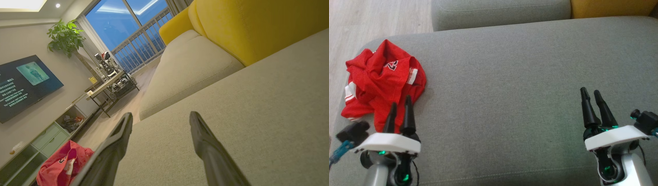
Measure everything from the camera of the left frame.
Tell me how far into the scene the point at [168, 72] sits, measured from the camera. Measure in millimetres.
914

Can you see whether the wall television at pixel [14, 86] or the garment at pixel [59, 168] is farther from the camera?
wall television

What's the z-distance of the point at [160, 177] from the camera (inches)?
10

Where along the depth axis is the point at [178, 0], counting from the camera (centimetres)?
292

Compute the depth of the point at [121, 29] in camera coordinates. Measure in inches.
141

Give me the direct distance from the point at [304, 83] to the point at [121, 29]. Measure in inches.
154

